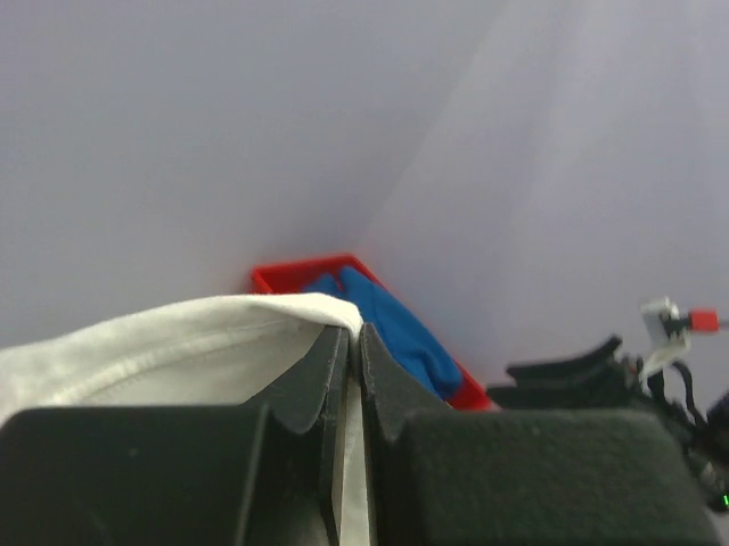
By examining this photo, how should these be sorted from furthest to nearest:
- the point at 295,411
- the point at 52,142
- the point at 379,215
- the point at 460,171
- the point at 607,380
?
the point at 379,215 > the point at 460,171 > the point at 52,142 > the point at 607,380 > the point at 295,411

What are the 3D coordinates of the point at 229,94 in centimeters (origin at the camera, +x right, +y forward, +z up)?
(-15.4, 54.1, 22.2)

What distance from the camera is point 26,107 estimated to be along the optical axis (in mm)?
411

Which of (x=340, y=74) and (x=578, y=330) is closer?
(x=340, y=74)

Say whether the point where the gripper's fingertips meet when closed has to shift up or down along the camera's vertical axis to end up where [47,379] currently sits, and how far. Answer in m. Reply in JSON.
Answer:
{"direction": "down", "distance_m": 0.021}

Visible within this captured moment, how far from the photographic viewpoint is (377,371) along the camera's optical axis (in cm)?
9.8

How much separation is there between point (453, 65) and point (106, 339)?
2.585 feet

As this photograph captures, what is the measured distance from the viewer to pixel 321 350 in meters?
0.112

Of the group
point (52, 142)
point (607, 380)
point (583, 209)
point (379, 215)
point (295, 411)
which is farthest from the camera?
point (379, 215)

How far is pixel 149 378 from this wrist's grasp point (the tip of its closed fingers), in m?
0.081

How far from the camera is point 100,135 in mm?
472

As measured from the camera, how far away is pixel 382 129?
0.776m

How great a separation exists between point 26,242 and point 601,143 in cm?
79.4

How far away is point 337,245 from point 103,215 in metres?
0.484

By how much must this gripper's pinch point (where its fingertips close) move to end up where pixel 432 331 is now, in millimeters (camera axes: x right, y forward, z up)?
(160, 776, -95)

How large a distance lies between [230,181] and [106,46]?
235 mm

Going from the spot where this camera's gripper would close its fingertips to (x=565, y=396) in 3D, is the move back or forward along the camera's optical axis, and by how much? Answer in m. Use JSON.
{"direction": "forward", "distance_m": 0.244}

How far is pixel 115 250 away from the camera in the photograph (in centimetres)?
57.9

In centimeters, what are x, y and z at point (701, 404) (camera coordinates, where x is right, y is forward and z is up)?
(48.9, 62.4, -18.0)

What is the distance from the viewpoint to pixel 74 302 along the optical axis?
0.588m

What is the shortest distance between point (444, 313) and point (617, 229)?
1.131ft

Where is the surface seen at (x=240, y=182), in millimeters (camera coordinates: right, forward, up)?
(-166, 645, 137)

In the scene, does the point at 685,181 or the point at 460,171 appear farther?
the point at 460,171

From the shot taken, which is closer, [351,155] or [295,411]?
[295,411]

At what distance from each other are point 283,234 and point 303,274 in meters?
0.137

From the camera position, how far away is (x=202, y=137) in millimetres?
554

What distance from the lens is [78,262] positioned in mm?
553
